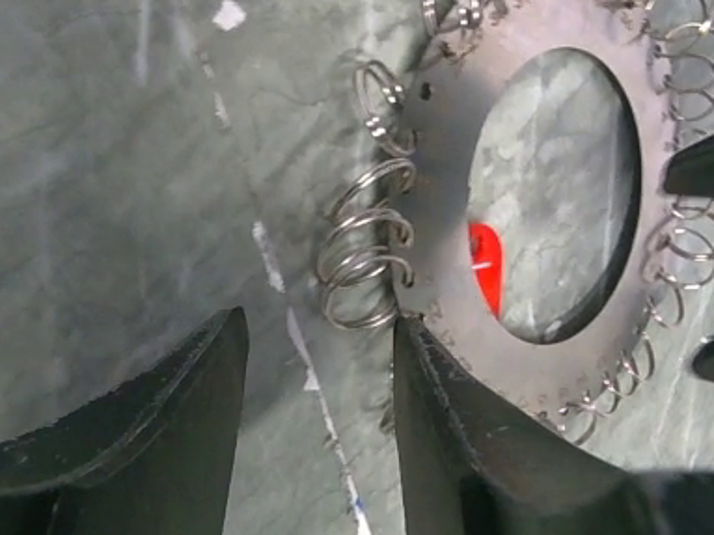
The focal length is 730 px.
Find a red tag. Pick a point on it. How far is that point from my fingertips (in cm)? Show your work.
Where the fingertips would meet: pixel (317, 330), depth ≈ 14.9 cm
Red tag: pixel (483, 239), depth ≈ 19.4 cm
Ahead = object depth - fingertip depth = 19.4 - 14.9 = 4.5 cm
Right of the fingertips ≈ 4.2 cm
Down from the fingertips ≈ -1.9 cm
Distance = sqrt(ahead^2 + right^2 + down^2) = sqrt(4.5^2 + 4.2^2 + (-1.9)^2) = 6.4 cm
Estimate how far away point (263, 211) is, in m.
0.158
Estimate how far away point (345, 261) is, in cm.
17.4
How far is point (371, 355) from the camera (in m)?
0.184
